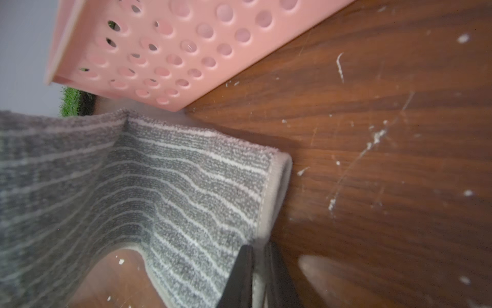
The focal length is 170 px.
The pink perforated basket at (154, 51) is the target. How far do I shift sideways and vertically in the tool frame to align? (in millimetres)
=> Shift 58 mm to the left and 93 mm up.
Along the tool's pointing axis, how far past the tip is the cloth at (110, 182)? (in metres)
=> 0.049 m more.
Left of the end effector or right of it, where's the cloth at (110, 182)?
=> Left, I think.
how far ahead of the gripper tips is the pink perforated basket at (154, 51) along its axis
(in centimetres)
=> 5.4 cm from the fingertips.
